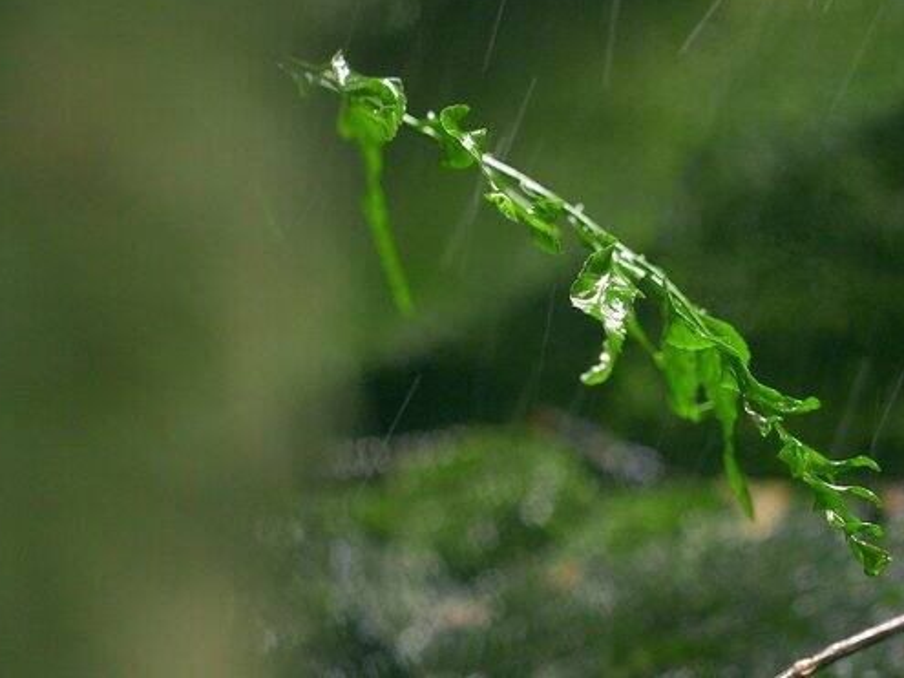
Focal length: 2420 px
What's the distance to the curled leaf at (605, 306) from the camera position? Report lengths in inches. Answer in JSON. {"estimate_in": 18.6}
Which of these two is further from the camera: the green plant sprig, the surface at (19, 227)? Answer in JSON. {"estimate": "green plant sprig"}
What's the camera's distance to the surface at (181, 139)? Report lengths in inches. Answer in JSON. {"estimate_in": 16.7}
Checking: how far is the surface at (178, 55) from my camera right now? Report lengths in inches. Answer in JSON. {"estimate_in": 16.7}
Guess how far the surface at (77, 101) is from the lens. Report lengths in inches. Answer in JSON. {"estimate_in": 16.3}
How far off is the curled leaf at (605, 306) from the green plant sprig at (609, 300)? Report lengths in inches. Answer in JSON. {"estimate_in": 0.1}
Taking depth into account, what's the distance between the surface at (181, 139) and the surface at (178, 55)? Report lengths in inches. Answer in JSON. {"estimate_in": 0.6}
